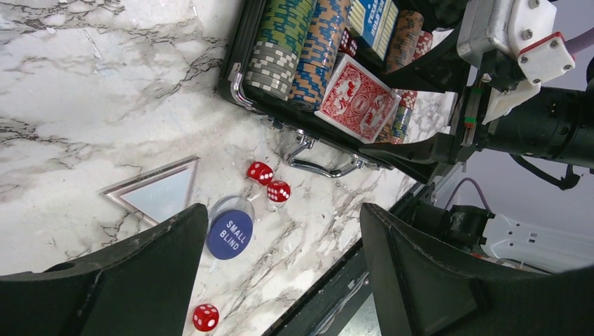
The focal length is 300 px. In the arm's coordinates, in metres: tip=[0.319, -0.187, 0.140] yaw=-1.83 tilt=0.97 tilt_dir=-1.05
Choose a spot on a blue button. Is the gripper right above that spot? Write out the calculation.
Blue button: at (230, 234)
Spot straight below the gripper: (173, 168)
Error right in the picture: about 0.046 m
Error up in the picture: about -0.071 m
Picture right, in the arm's axes = (cos(yaw), sin(yaw)) = (cos(-1.83), sin(-1.83)) = (-0.256, -0.967)
Picture up, in the arm's axes = (-sin(yaw), cos(yaw)) = (0.967, -0.256)
Move = error right * picture right + error up * picture up = 0.046 * (-0.256, -0.967) + (-0.071) * (0.967, -0.256) = (-0.080, -0.026) m
Target = tip + move = (0.319, -0.187) + (-0.080, -0.026) = (0.239, -0.213) m
Length of the move = sqrt((-0.080)^2 + (-0.026)^2) = 0.084 m
Lined up (within 0.02 m)? 0.084 >= 0.02, so no
